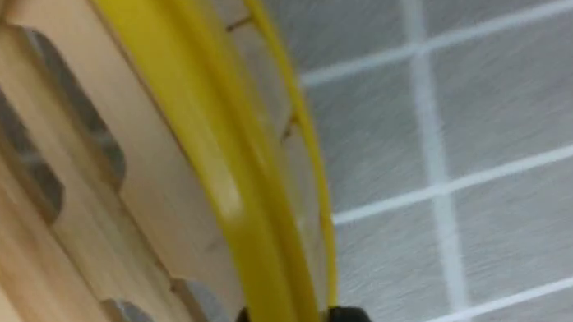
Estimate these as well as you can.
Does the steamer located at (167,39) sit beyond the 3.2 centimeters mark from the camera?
Yes
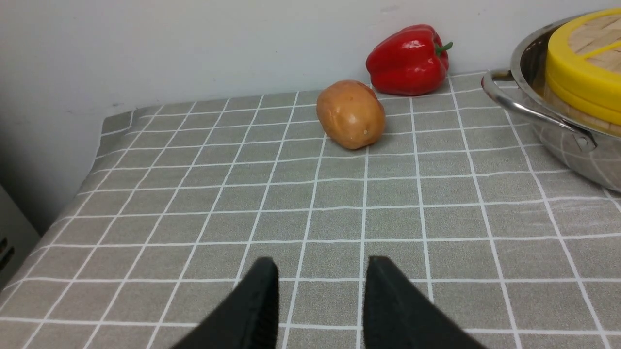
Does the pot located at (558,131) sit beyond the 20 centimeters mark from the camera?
Yes
